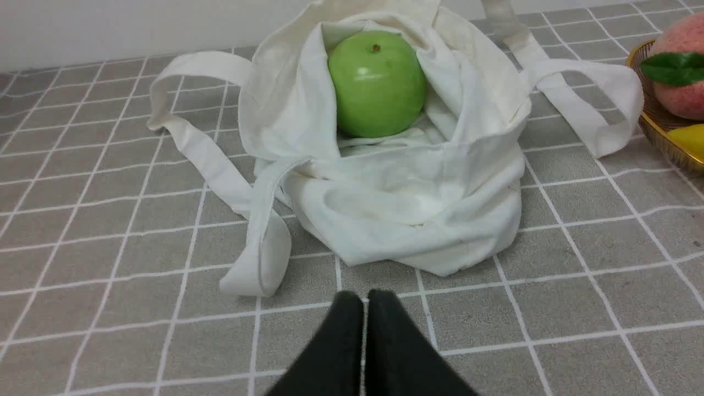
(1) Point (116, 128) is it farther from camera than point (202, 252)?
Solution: Yes
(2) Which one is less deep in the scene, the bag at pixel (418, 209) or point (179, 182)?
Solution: The bag at pixel (418, 209)
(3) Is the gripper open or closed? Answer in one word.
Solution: Closed
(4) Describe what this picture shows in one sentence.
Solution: A green apple sits in a white cloth bag with its straps spread out on a grey surface with a white grid pattern, with part of a basket of fruit at the right edge and a dark gripper at the bottom.
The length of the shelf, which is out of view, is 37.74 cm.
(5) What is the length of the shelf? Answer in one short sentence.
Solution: The shelf is 37.74 cm long.
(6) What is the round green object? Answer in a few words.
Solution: A green apple, possibly artificial
